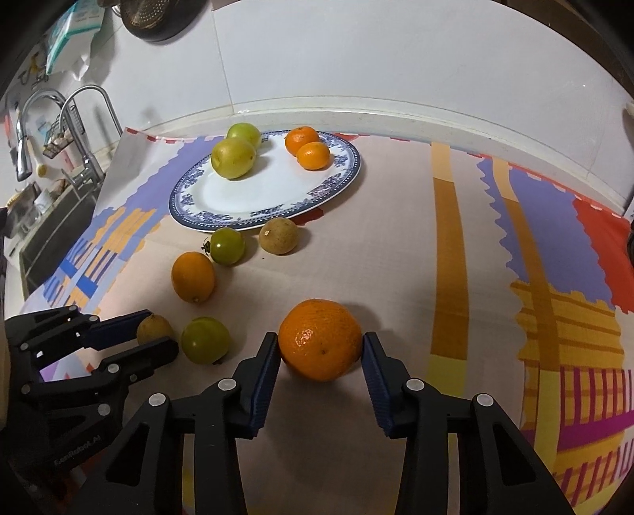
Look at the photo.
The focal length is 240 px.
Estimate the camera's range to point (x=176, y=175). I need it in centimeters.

29.8 cm

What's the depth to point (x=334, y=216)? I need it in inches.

7.9 in

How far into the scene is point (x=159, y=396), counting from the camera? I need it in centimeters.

6.3 cm

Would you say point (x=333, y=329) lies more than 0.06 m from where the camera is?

yes

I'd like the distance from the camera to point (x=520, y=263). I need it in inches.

6.1 in

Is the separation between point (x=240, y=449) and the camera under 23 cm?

yes

